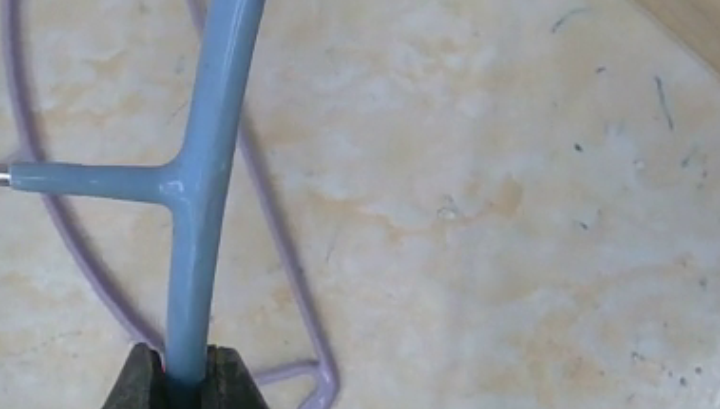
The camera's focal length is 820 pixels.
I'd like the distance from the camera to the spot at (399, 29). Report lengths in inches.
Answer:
15.9 inches.
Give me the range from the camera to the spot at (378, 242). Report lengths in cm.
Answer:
39.8 centimeters.
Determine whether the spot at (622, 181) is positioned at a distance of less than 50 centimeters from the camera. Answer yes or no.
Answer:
Yes.
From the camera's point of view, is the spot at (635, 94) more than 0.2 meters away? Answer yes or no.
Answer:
Yes.
